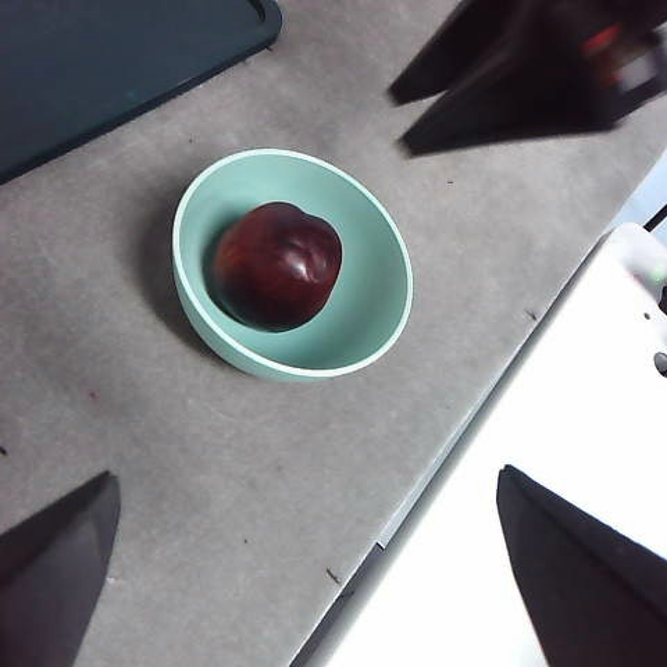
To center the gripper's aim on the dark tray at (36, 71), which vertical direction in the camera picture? Up from the camera's view.
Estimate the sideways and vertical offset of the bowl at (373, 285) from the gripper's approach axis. Go 3 cm to the right and 2 cm down.
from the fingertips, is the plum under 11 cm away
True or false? false
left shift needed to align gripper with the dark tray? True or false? true
